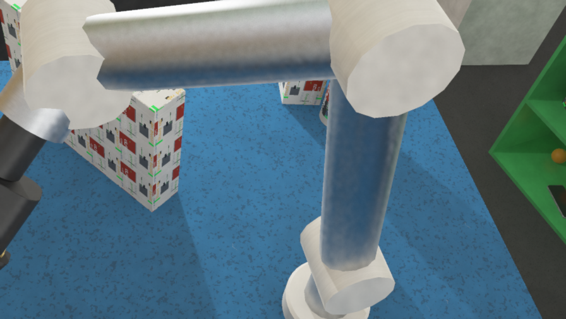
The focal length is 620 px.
The distance from the surface at [362, 302] to the surface at [120, 130] is 0.37 metres.
In this photo, of the surface at [338, 264] and the surface at [138, 154], the more distant one is the surface at [138, 154].
The straight-line distance between the surface at [301, 103] and the surface at [268, 306] is 0.39 metres.
Of the surface at [301, 103] and the surface at [268, 306], the one with the larger depth is the surface at [301, 103].
The surface at [430, 132] is at a depth of 1.09 metres.
The surface at [362, 302] sits 0.73 metres from the camera.
The surface at [120, 130] sits 0.80 metres from the camera.
Taking depth into account, the surface at [138, 154] and the surface at [430, 132] are 0.53 metres apart.
